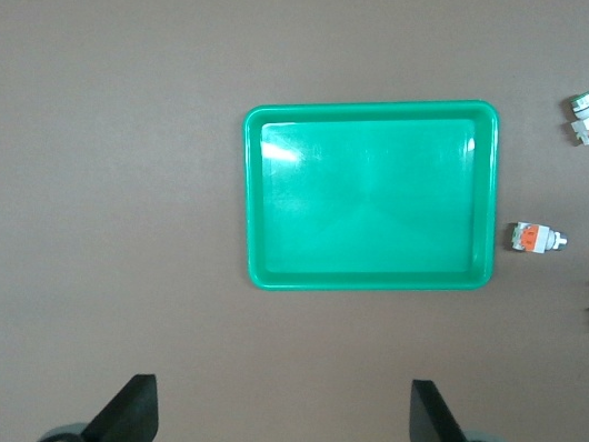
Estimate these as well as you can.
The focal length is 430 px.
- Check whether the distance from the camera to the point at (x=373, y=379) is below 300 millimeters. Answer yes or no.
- No.
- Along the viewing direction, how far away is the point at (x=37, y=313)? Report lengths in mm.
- 670 millimeters.
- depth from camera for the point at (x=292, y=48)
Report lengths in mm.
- 594 millimeters.
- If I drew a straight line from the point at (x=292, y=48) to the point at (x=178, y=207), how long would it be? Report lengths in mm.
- 273 millimeters.
